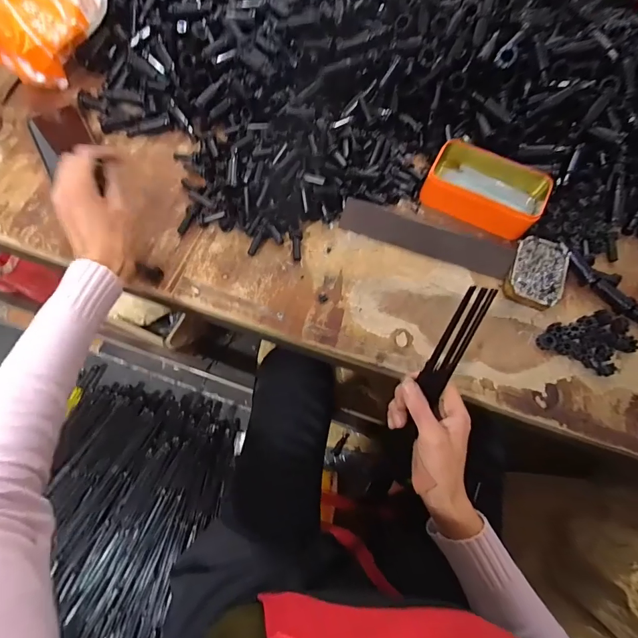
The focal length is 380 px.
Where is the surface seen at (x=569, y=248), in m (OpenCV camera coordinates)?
(0.303, -0.085, 0.483)

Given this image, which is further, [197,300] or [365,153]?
[365,153]

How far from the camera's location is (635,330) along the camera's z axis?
462 mm

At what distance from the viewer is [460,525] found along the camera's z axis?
363 millimetres

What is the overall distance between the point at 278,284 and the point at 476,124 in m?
0.356

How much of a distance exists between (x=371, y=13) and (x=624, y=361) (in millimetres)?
543

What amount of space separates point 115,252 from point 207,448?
75.3 cm

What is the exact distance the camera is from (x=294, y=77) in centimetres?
53.5

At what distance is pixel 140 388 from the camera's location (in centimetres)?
109.0

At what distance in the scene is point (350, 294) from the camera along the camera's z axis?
0.470 m

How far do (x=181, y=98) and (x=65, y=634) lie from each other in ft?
3.613

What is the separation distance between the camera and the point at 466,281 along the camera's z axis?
1.600ft

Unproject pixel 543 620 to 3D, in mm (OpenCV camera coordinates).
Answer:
(213, 288, 373)

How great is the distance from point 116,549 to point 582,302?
3.453 ft

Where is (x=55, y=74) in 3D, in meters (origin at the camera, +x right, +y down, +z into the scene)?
(-0.387, -0.358, 0.535)

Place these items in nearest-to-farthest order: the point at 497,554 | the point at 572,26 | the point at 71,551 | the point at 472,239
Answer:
the point at 497,554, the point at 472,239, the point at 572,26, the point at 71,551

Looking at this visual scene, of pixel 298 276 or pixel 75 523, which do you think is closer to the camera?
pixel 298 276

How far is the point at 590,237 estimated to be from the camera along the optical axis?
19.82 inches

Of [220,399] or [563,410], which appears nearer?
[563,410]

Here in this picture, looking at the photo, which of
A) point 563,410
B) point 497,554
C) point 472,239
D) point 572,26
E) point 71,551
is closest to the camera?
point 497,554

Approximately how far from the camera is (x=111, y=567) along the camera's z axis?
84.8 centimetres

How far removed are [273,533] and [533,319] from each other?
0.414m

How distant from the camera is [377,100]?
53.9 cm
